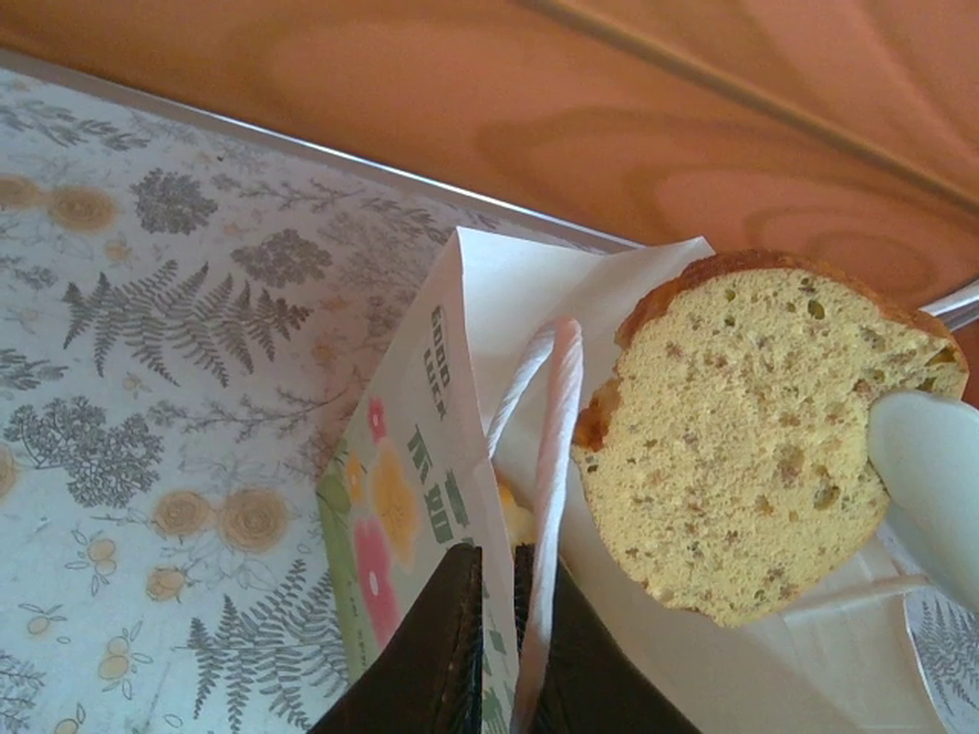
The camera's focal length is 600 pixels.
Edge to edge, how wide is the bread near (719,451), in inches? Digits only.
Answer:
3.3
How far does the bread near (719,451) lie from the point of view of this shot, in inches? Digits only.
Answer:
6.6
